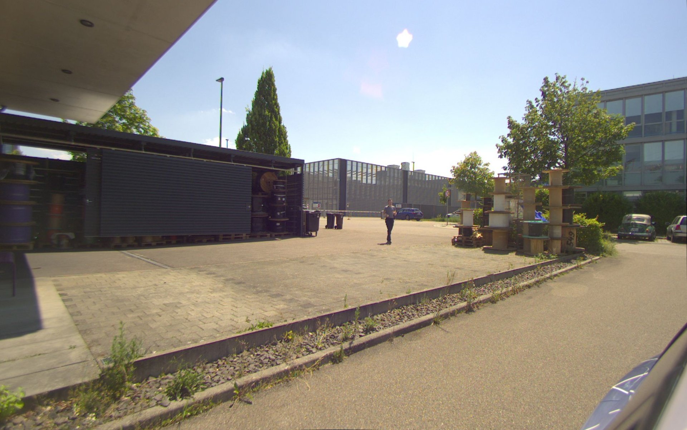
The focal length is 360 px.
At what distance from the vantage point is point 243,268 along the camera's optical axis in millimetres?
7771

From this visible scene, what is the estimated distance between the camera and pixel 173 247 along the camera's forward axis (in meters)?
12.1

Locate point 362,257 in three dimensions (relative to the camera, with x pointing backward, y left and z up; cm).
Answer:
(-979, -65, -124)

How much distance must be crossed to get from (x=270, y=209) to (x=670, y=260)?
15.2 metres

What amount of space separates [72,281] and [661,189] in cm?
3269

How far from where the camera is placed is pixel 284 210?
16.8 metres

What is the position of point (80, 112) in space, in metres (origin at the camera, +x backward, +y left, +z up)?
(-13.22, 9.62, 3.53)

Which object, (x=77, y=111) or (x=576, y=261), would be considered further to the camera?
(x=77, y=111)

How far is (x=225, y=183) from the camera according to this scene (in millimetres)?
14276

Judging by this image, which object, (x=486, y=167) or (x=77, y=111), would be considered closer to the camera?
(x=77, y=111)

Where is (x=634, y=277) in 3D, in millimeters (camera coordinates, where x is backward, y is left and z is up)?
(-8454, -7041, -1522)

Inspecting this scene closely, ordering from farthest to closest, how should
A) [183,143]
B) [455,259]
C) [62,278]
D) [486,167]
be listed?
[486,167]
[183,143]
[455,259]
[62,278]

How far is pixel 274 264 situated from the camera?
8377 mm

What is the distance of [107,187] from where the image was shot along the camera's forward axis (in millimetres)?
11509

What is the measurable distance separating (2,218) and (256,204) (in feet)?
27.0

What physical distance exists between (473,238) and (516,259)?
3.87 meters

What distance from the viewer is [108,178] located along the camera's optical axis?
37.8 ft

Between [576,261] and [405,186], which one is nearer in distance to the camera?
[576,261]

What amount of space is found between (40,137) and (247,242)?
7982 mm

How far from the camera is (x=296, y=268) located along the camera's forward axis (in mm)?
7949

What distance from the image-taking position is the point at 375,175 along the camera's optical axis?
6225 centimetres

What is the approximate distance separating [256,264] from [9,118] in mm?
8271

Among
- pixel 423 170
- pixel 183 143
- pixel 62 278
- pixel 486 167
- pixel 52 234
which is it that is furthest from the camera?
pixel 423 170
